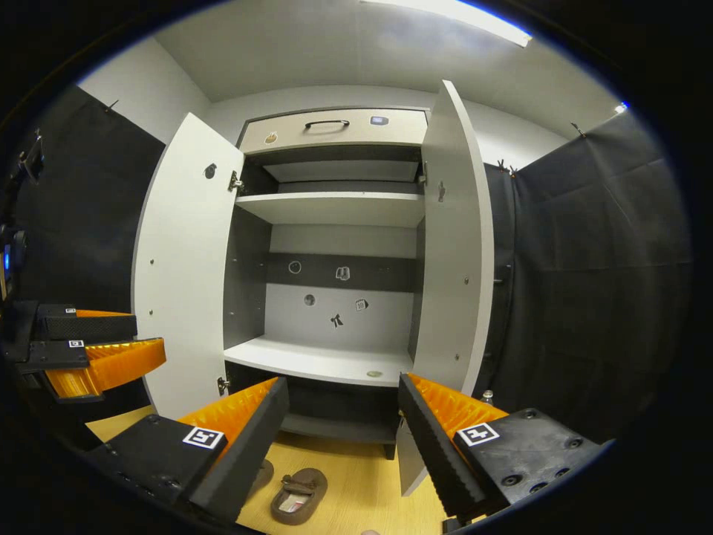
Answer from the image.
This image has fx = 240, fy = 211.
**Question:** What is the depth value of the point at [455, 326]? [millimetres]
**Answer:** Relative to the camera, the point at [455, 326] sits at a depth of 255 millimetres.

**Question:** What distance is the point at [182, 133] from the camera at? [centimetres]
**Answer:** Seen from the camera, the point at [182, 133] lies at a depth of 29.3 centimetres.

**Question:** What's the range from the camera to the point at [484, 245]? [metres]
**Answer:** Seen from the camera, the point at [484, 245] lies at a depth of 0.209 metres.

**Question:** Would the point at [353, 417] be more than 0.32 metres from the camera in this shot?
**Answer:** Yep.

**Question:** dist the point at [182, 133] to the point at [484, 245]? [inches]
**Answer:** Measured point to point, the point at [182, 133] and the point at [484, 245] are 21.5 inches apart.

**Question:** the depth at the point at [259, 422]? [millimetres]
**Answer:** The point at [259, 422] sits 86 millimetres from the camera.

